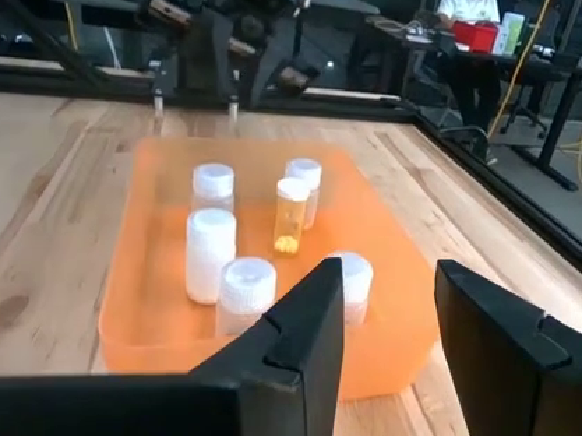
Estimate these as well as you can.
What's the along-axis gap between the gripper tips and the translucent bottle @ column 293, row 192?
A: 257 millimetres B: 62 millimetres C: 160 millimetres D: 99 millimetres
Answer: A: 257 millimetres
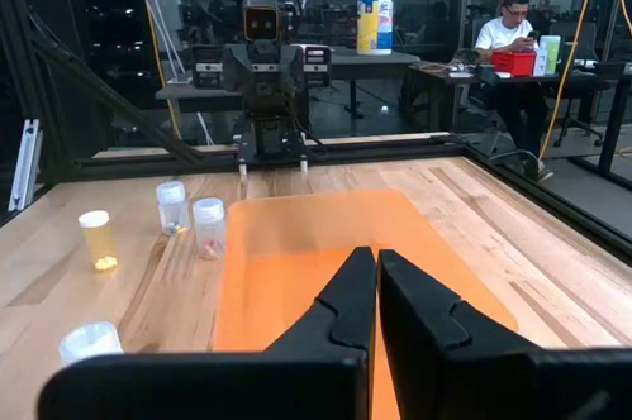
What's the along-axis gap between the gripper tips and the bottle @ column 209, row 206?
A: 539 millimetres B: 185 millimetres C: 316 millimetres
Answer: C: 316 millimetres
